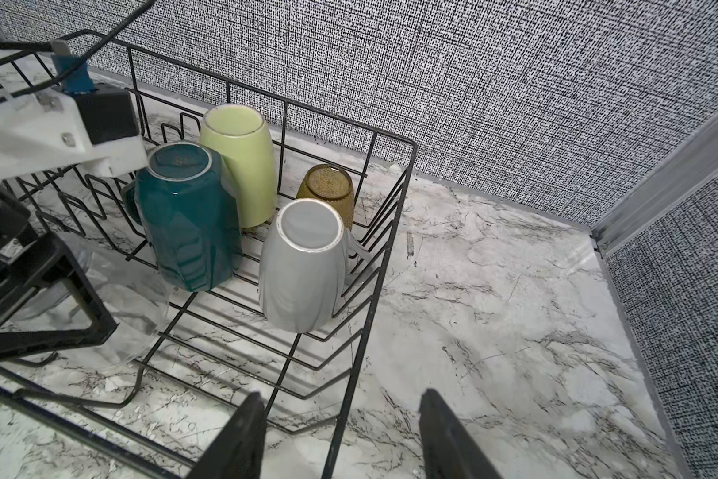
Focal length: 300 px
To line the gripper up with the grey-white mug at pixel column 307, row 246, it needs to move 0.9 inches left.
Aligning the claw with the pale green cup at pixel column 236, row 133 in the gripper frame takes 3.7 inches left and 1.7 inches up.
To reach the dish rack at pixel column 230, row 325, the hand has to go left.
For the fingertips to be even with the pale green cup at pixel column 236, row 133, the arm must advance 9.1 inches.
